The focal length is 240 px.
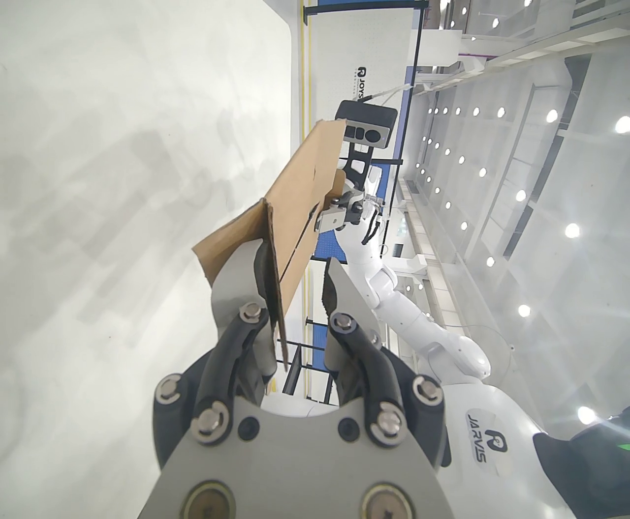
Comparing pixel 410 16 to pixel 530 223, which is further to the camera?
pixel 530 223

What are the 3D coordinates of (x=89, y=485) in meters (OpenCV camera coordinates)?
(-0.201, 0.212, 0.195)

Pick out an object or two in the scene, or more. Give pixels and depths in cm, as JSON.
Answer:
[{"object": "white sticker", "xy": [484, 437], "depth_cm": 33.5}, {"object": "white wall panel", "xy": [364, 54], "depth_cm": 220.6}]

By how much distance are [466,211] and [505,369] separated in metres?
3.370

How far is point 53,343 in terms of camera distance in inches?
6.39

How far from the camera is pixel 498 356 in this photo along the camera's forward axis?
3963 millimetres

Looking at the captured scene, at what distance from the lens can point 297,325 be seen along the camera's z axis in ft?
11.884

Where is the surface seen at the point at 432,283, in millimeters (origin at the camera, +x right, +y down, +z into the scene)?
(3185, 481, 5615)

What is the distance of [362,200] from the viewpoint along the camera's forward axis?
1.048 ft

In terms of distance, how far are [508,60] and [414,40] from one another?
3.365 metres

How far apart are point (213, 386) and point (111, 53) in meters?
0.256

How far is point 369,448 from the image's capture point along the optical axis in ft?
0.175

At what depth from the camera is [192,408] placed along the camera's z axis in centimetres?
6.7

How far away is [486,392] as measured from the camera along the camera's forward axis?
0.424 m

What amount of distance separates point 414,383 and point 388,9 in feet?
10.324

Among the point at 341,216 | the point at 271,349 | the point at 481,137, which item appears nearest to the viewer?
the point at 271,349

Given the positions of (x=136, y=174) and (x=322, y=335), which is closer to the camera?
(x=136, y=174)

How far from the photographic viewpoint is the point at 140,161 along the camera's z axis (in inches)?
8.45
